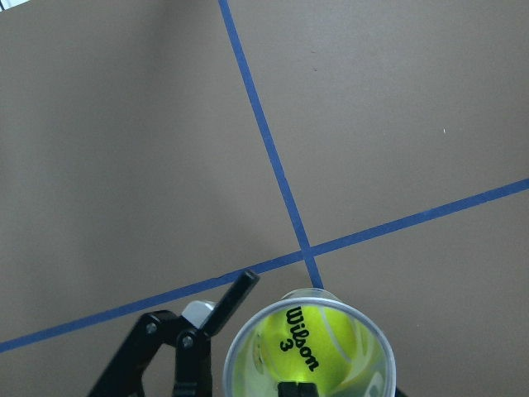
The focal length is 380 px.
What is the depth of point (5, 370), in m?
0.415
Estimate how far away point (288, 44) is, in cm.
42.7
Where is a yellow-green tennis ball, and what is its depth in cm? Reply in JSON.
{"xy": [307, 341], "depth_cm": 17.8}
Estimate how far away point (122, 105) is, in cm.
44.2
